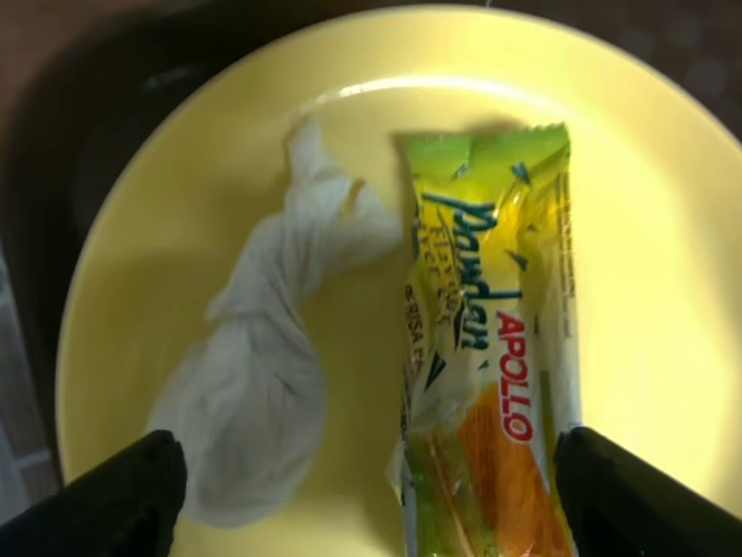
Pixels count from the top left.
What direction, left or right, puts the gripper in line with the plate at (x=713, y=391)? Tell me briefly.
Right, as far as I can tell.
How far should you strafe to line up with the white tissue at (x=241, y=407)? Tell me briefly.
Should be 2.8 centimetres left.
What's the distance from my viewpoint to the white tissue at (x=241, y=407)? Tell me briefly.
That's 11.7 centimetres.
